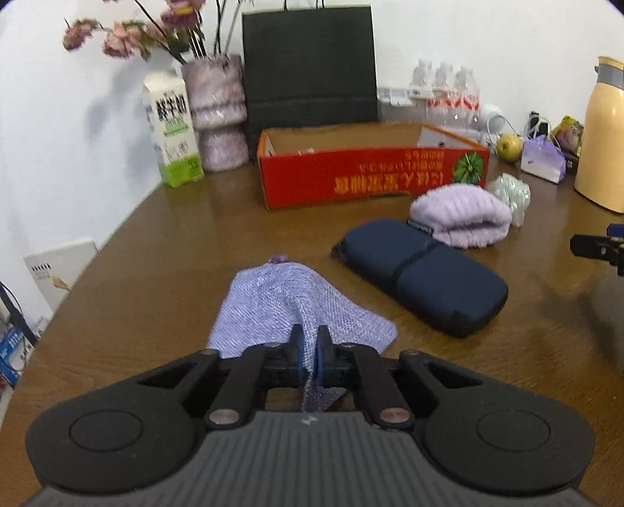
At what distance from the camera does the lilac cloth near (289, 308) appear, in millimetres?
Around 158 mm
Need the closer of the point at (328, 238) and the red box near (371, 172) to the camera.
The point at (328, 238)
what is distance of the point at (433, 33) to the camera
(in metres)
Around 0.511 m
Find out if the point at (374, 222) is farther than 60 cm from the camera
No
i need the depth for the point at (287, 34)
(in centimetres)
Around 42.9 cm
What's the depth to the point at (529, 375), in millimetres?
Around 139 mm
